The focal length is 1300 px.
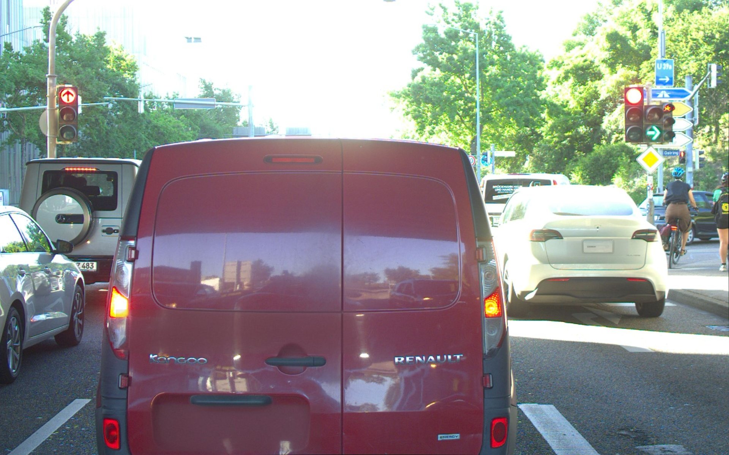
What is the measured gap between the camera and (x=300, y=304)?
200 inches

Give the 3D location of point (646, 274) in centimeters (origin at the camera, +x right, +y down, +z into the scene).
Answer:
(326, 59, 1488)

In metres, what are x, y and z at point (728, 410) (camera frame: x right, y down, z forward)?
(2.63, 1.34, 9.31)

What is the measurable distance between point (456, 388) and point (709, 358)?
7.74 metres

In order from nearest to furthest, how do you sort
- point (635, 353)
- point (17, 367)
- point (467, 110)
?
point (17, 367) → point (635, 353) → point (467, 110)

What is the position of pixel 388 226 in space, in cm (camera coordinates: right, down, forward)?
(10, 1, 514)

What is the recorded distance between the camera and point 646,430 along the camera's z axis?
28.3 feet

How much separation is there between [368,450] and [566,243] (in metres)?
10.2

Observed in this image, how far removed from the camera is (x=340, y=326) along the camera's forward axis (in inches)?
202

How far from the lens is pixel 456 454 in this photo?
16.8ft

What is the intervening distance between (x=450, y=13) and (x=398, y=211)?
2824 inches

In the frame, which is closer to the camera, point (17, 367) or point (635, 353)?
point (17, 367)

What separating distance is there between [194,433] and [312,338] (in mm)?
583

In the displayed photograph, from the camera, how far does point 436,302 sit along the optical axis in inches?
201

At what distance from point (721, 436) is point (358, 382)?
408 cm

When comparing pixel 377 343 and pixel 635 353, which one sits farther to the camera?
pixel 635 353

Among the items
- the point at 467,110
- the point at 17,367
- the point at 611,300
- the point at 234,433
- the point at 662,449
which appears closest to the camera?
the point at 234,433

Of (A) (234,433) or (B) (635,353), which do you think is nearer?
(A) (234,433)

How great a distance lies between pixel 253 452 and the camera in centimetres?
507

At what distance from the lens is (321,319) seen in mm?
5066

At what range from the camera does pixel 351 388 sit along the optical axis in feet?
16.6

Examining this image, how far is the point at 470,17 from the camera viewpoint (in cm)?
7478

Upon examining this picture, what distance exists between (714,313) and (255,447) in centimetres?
1266
